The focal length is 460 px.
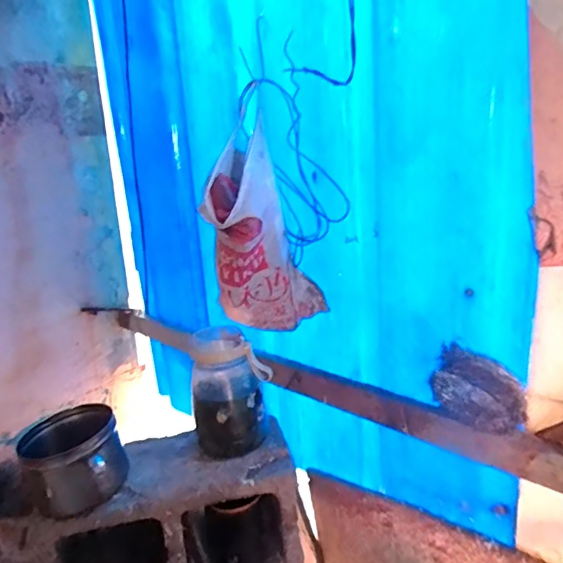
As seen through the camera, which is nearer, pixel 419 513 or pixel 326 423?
pixel 419 513

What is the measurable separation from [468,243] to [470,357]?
150 mm

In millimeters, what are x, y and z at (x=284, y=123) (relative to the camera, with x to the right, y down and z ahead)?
(5, -257, 733)

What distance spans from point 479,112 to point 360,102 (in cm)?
16.9

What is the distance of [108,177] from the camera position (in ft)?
3.878

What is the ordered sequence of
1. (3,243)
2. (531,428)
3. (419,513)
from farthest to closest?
(3,243) → (419,513) → (531,428)

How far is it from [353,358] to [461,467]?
0.233 meters

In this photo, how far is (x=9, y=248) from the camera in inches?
38.45

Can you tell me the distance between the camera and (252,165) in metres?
0.631

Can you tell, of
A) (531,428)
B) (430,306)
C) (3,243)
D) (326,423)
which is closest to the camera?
(531,428)

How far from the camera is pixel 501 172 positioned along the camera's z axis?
1.825 feet

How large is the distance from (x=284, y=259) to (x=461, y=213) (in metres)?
0.261

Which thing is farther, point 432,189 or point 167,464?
point 167,464

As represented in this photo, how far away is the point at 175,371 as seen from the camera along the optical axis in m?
1.181

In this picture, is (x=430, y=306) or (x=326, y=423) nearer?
(x=430, y=306)

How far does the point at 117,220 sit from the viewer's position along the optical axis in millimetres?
1201

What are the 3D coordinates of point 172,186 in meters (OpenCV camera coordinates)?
(-0.253, -0.220, 1.045)

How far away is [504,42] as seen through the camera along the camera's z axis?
1.720ft

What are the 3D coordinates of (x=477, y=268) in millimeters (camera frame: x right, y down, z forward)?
(259, -17, 606)

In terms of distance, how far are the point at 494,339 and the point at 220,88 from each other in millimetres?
627

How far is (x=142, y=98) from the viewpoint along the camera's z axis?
0.986 meters

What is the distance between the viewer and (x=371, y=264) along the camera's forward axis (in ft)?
2.370

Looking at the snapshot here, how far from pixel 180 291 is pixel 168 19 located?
573mm
